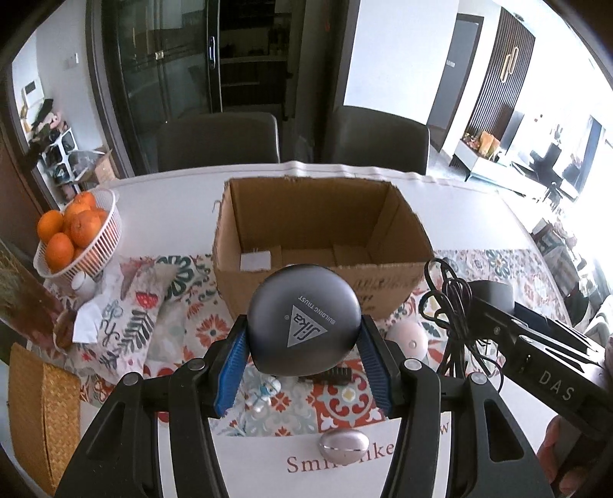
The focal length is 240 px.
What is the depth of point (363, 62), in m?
0.92
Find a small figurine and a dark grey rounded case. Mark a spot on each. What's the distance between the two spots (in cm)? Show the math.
Small figurine: at (264, 395), depth ~ 25.6 cm
Dark grey rounded case: at (303, 320), depth ~ 10.1 cm
Offset in the image plane ~ 14.9 cm
Depth offset = 25.6 - 10.1 = 15.5 cm
Straight-line distance = sqrt(offset in the image plane**2 + depth offset**2) = sqrt(14.9**2 + 15.5**2) = 21.5 cm
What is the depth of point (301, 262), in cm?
39.3
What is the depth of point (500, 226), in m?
0.54
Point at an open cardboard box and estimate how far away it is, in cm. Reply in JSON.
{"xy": [322, 230], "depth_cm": 37.6}
